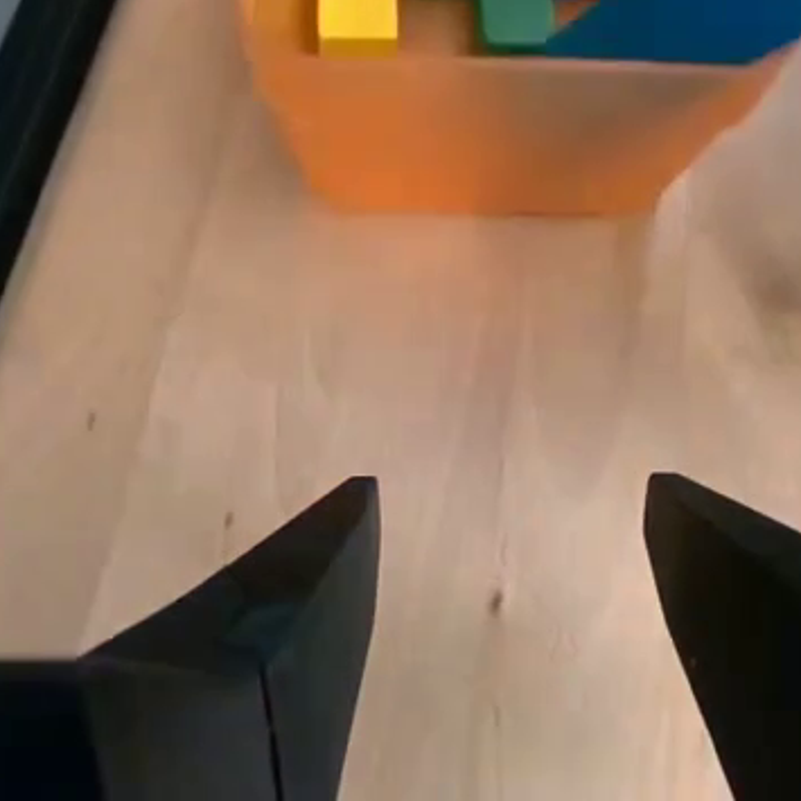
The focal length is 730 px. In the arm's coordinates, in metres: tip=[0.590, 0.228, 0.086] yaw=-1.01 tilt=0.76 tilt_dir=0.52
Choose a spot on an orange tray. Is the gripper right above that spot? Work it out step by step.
Orange tray: pixel (429, 127)
Where the gripper would land: (463, 594)
Gap right in the image ≈ -0.010 m
Gap up in the image ≈ 0.102 m
Image right, in the arm's axes = (cos(yaw), sin(yaw)) = (cos(-1.01), sin(-1.01)) = (0.532, -0.847)
Image up, in the arm's axes = (-sin(yaw), cos(yaw)) = (0.847, 0.532)
Move = gap right × image right + gap up × image up = -0.010 × (0.532, -0.847) + 0.102 × (0.847, 0.532) = (0.081, 0.063) m
Goal = tip + move = (0.590, 0.228) + (0.081, 0.063) = (0.671, 0.291) m
Length of the move = √(0.081² + 0.063²) = 0.103 m
Lined up (within 0.02 m)? 0.103 ≥ 0.02, so no
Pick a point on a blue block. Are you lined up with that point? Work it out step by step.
Blue block: pixel (711, 25)
Where the gripper would land: (463, 594)
Gap right in the image ≈ 0.050 m
Gap up in the image ≈ 0.109 m
Image right, in the arm's axes = (cos(yaw), sin(yaw)) = (cos(-1.01), sin(-1.01)) = (0.532, -0.847)
Image up, in the arm's axes = (-sin(yaw), cos(yaw)) = (0.847, 0.532)
Move = gap right × image right + gap up × image up = 0.050 × (0.532, -0.847) + 0.109 × (0.847, 0.532) = (0.119, 0.016) m
Goal = tip + move = (0.590, 0.228) + (0.119, 0.016) = (0.709, 0.244) m
Length of the move = √(0.119² + 0.016²) = 0.120 m
Lined up (within 0.02 m)? 0.120 ≥ 0.02, so no
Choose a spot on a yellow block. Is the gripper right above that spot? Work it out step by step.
Yellow block: pixel (344, 37)
Where the gripper would land: (463, 594)
Gap right in the image ≈ -0.031 m
Gap up in the image ≈ 0.114 m
Image right, in the arm's axes = (cos(yaw), sin(yaw)) = (cos(-1.01), sin(-1.01)) = (0.532, -0.847)
Image up, in the arm's axes = (-sin(yaw), cos(yaw)) = (0.847, 0.532)
Move = gap right × image right + gap up × image up = -0.031 × (0.532, -0.847) + 0.114 × (0.847, 0.532) = (0.080, 0.087) m
Goal = tip + move = (0.590, 0.228) + (0.080, 0.087) = (0.670, 0.315) m
Length of the move = √(0.080² + 0.087²) = 0.118 m
Lined up (within 0.02 m)? 0.118 ≥ 0.02, so no
